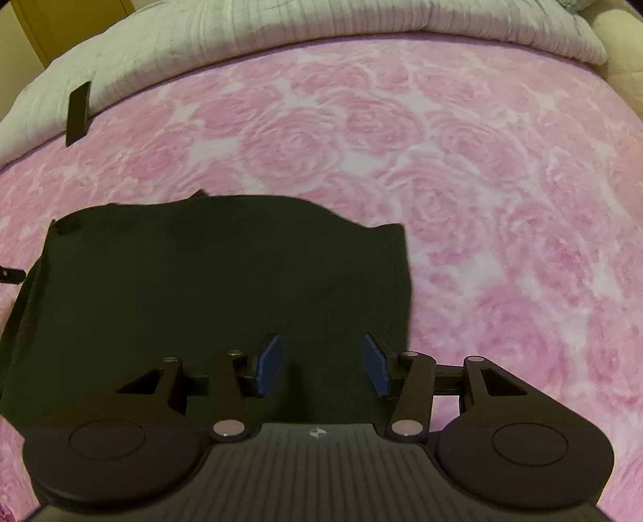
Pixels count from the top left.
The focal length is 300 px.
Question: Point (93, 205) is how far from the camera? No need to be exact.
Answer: 32 cm

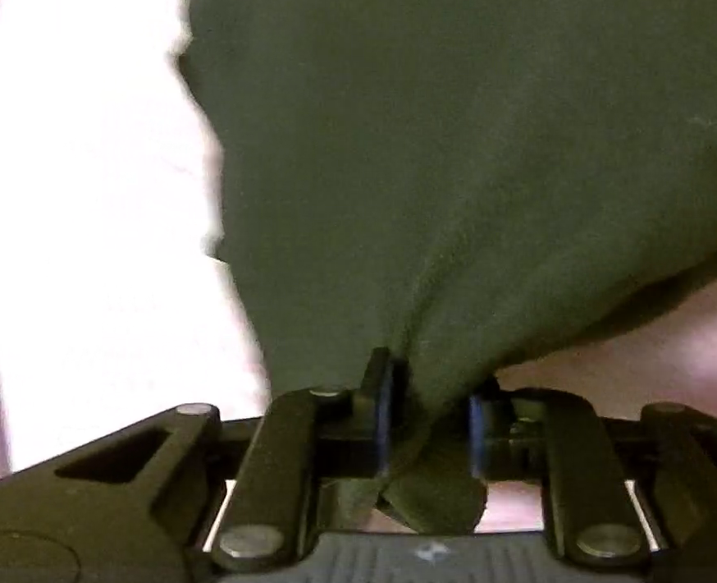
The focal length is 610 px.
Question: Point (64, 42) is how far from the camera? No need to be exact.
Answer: 63 cm

